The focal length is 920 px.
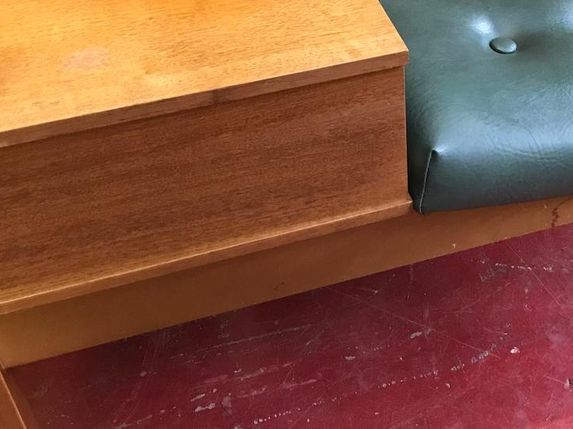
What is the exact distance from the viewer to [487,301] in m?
1.25

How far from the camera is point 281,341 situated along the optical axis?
125 centimetres

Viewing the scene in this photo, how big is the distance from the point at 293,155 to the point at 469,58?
0.25 m

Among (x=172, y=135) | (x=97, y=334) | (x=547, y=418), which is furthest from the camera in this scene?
(x=547, y=418)

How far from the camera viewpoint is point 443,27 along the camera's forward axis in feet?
3.16

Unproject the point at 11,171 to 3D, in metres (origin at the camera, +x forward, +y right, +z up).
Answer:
(0.72, -0.21, 0.03)

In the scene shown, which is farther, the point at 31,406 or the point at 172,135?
the point at 31,406

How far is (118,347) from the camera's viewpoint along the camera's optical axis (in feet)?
4.19

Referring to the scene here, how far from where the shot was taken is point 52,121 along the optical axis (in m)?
0.69

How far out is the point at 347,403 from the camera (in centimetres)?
116

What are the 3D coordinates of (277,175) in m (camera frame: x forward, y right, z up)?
(0.79, -0.01, 0.03)

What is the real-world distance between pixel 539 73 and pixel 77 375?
2.37ft

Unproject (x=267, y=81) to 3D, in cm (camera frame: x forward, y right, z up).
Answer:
(71, -1, 10)

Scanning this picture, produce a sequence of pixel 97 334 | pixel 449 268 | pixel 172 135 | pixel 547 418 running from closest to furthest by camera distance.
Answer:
pixel 172 135 → pixel 97 334 → pixel 547 418 → pixel 449 268

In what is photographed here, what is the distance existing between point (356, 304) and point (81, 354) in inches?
14.6

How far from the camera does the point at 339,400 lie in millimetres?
1163

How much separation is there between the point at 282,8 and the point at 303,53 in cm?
8

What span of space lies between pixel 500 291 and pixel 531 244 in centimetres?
11

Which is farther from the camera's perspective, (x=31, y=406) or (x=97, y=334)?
(x=31, y=406)

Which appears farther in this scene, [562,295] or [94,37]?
[562,295]

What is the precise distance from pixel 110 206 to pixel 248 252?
0.13 m

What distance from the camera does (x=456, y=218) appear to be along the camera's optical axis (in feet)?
2.95

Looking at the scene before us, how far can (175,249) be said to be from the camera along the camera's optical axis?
0.81 m
